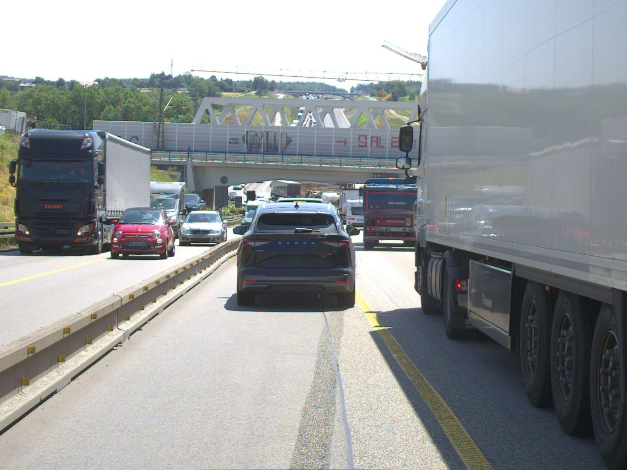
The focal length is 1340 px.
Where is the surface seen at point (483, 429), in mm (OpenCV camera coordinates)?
(1194, 1354, 9446)

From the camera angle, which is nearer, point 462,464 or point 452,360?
point 462,464

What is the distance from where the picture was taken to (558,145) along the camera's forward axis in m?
9.27

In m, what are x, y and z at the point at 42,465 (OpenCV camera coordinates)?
(-1.59, 1.34, 7.85)

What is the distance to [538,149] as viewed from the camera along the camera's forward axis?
1011cm

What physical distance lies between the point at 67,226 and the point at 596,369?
114 ft

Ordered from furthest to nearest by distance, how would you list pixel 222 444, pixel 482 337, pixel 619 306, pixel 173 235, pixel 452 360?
pixel 173 235 > pixel 482 337 > pixel 452 360 > pixel 222 444 > pixel 619 306

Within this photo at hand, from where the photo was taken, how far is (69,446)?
8.57 m

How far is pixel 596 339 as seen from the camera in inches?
350

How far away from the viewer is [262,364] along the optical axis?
43.0ft

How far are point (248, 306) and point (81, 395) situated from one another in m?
9.50

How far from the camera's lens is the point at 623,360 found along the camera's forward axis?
762cm

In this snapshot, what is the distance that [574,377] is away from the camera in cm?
916

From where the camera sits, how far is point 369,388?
451 inches

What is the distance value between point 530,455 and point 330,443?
1297 millimetres

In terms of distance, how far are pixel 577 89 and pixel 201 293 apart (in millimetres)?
15096

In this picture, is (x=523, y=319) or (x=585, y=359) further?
(x=523, y=319)

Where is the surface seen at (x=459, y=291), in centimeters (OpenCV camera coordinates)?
(172, 67, 1582)

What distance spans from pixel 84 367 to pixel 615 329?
5277 mm

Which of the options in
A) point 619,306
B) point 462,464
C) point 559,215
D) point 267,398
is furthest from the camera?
point 267,398

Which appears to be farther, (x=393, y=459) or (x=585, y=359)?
(x=585, y=359)

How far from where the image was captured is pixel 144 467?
787 cm

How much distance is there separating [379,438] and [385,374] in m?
3.47
